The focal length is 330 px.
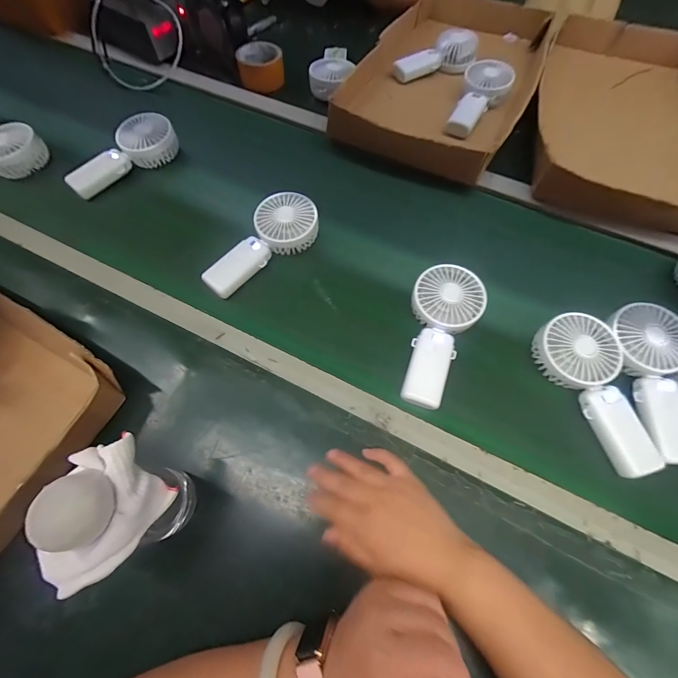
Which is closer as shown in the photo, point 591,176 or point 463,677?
point 463,677

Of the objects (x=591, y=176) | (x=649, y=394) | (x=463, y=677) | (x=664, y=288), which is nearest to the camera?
(x=463, y=677)

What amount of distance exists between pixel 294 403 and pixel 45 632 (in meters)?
0.286

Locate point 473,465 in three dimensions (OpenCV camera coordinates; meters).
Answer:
(0.147, 0.138, 0.365)

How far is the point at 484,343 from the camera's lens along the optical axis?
0.433m

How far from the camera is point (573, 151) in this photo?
0.577 m

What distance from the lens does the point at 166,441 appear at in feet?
1.208

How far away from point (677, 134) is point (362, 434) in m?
0.811

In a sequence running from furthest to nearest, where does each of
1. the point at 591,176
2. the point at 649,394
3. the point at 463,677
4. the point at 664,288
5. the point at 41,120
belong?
1. the point at 41,120
2. the point at 591,176
3. the point at 664,288
4. the point at 649,394
5. the point at 463,677

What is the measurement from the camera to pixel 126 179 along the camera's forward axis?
55.3cm

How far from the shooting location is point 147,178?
0.566 meters

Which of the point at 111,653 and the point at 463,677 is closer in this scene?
the point at 463,677

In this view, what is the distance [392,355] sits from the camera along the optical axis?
1.502 ft

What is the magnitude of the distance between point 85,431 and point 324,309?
298mm

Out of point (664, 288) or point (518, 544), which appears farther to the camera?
point (664, 288)

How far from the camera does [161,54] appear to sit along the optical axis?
0.683 meters

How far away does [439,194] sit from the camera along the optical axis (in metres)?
0.570

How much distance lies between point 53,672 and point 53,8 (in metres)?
1.139

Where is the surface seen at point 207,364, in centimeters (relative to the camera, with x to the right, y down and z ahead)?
(-15.7, 3.0, 40.0)

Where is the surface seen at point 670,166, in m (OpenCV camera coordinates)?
(0.555, -0.289, 0.562)

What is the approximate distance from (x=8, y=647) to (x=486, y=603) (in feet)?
1.325

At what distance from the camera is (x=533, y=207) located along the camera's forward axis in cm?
53.3

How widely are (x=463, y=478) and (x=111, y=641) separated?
0.357m
